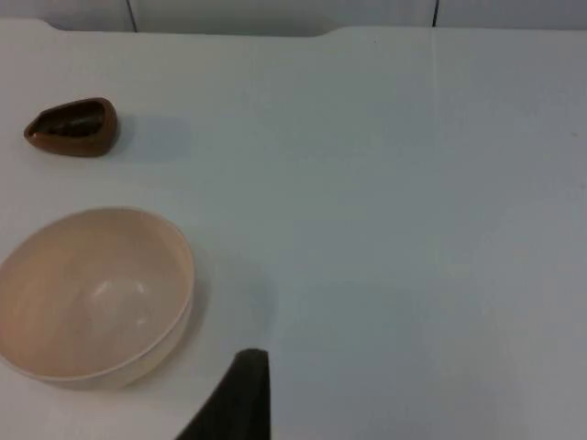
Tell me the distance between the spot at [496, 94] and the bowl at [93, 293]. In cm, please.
46.8 cm
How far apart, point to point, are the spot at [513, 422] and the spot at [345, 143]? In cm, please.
31.3 cm
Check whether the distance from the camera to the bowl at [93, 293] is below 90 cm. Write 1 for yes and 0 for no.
1
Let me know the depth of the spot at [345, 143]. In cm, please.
58.2 cm
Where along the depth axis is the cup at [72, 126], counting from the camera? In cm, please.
59.8 cm
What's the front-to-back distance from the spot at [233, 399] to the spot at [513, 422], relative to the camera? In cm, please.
29.2 cm
